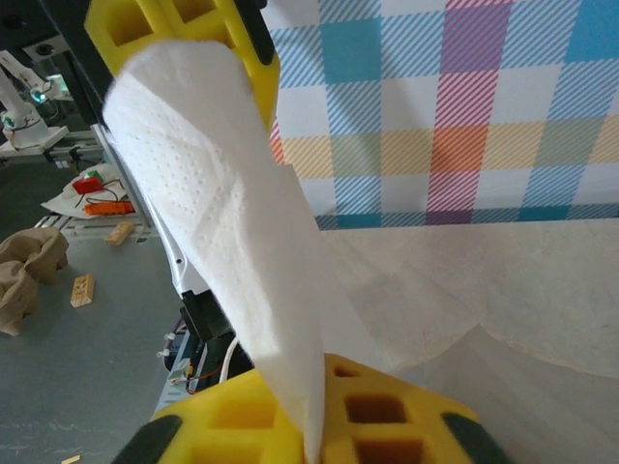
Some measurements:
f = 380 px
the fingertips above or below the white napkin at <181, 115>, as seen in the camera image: Below.
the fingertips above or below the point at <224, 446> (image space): Above.
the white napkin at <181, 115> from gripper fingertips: 7 cm.
